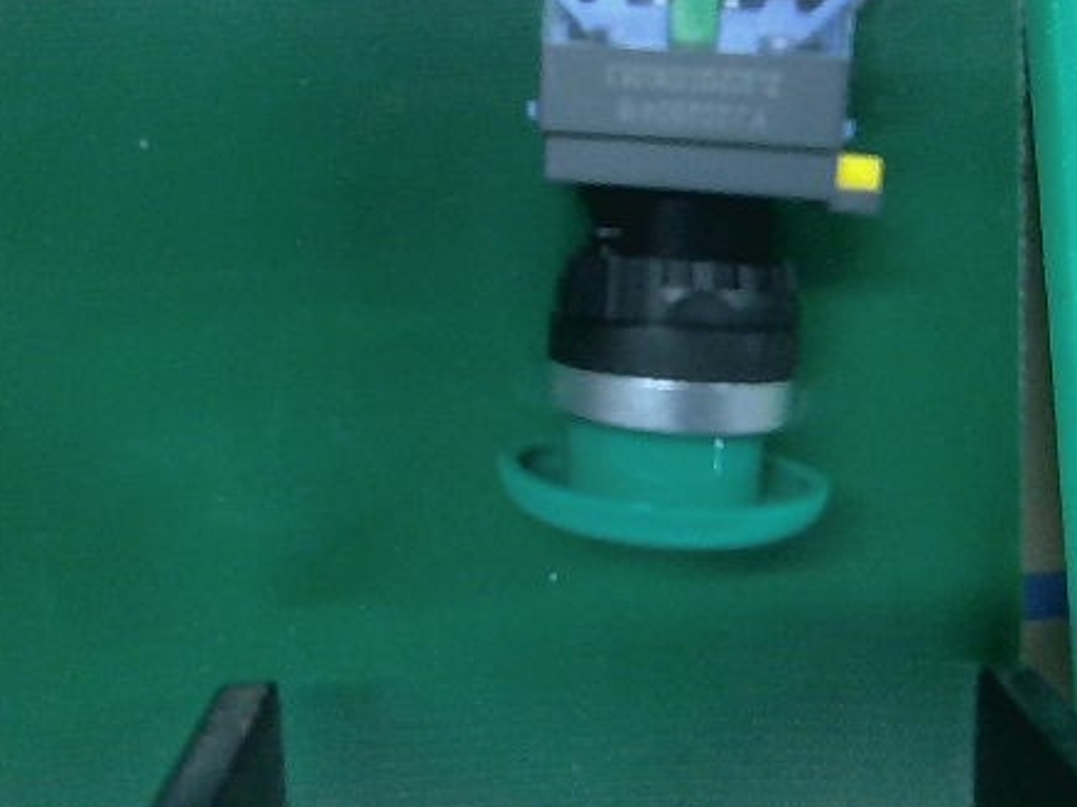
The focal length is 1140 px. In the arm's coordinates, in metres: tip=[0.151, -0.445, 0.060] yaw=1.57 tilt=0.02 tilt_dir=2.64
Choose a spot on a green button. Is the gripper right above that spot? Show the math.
Green button: pixel (690, 268)
Spot straight below the gripper: (621, 702)
Offset right in the image ~ 0.007 m
Offset up in the image ~ 0.063 m
Image right, in the arm's axes = (cos(yaw), sin(yaw)) = (cos(1.57), sin(1.57)) = (0.001, 1.000)
Image up, in the arm's axes = (-sin(yaw), cos(yaw)) = (-1.000, 0.001)
Move = offset right * image right + offset up * image up = 0.007 * (0.001, 1.000) + 0.063 * (-1.000, 0.001) = (-0.063, 0.007) m
Goal = tip + move = (0.151, -0.445) + (-0.063, 0.007) = (0.088, -0.438) m
Distance to move = sqrt((-0.063)**2 + 0.007**2) = 0.063 m
Lined up (within 0.02 m)? 0.063 >= 0.02, so no
